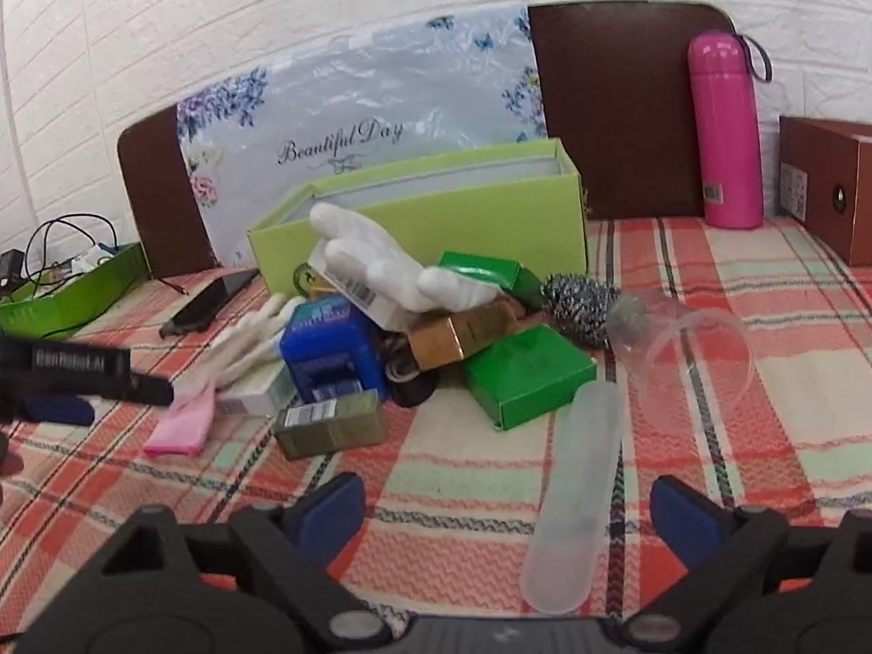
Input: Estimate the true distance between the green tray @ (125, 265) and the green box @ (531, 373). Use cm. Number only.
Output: 72.8
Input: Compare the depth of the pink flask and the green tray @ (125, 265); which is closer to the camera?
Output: pink flask
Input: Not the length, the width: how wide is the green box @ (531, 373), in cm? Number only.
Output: 6.7
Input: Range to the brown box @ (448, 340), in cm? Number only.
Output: 27.9
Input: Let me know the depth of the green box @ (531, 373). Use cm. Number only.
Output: 28.0
